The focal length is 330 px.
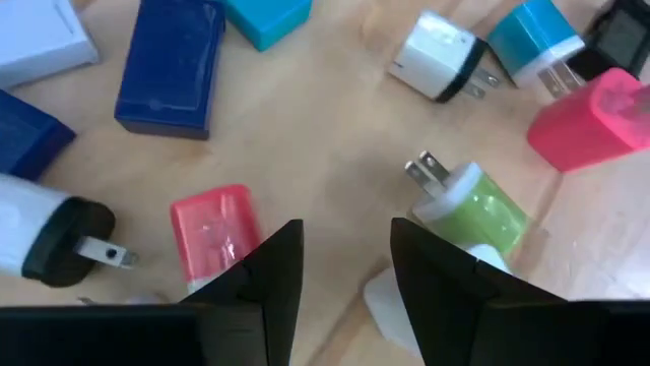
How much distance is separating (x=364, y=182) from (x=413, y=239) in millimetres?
71

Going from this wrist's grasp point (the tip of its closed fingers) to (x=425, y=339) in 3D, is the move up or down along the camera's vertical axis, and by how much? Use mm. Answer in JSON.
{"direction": "down", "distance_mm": 21}

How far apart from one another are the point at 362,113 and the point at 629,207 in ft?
0.516

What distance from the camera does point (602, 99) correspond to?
0.147 m

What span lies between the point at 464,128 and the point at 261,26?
11.3 centimetres

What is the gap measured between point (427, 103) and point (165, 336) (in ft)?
0.544

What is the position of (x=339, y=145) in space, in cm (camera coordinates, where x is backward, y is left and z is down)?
(-15.9, -0.7, -1.7)

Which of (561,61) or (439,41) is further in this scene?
(561,61)

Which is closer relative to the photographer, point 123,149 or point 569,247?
point 123,149

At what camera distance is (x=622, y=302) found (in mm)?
37

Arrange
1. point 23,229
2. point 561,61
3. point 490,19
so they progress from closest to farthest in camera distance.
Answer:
point 23,229 → point 561,61 → point 490,19

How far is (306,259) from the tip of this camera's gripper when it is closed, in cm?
4.2

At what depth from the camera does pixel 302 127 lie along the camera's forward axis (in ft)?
0.518

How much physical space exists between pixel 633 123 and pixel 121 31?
23.5 centimetres

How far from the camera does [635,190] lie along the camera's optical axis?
184 mm

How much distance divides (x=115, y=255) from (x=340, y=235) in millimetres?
86

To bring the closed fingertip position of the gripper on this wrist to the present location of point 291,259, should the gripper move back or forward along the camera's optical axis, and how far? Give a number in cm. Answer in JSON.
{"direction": "back", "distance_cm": 2.6}

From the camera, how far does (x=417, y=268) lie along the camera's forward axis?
83 millimetres

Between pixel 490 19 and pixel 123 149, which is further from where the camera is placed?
pixel 490 19

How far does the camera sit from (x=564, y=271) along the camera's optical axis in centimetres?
16.4

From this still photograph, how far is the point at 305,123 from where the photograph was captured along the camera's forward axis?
0.159m

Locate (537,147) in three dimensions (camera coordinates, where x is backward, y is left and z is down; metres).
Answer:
(-0.178, -0.115, -0.018)

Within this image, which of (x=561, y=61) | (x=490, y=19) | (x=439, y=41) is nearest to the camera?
(x=439, y=41)

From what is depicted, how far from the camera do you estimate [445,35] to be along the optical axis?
0.150 m

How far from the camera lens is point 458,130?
0.568 ft

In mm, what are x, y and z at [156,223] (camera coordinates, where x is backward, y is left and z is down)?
(-136, 69, 17)

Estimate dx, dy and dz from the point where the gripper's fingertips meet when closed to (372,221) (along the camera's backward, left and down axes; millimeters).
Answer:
(-43, -11, 0)
